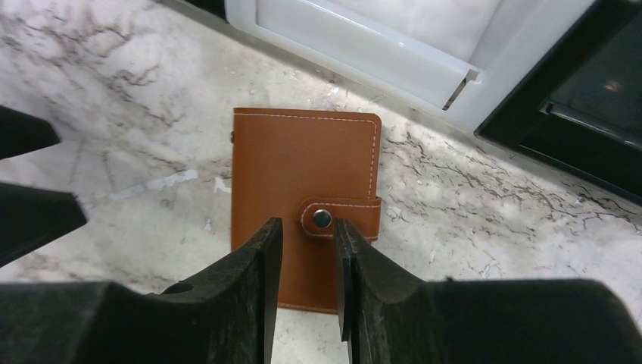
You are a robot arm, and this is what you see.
how much further forward from the fingertips to the card holder at (306, 152)
Say it as you would aloud. Answer: Four centimetres
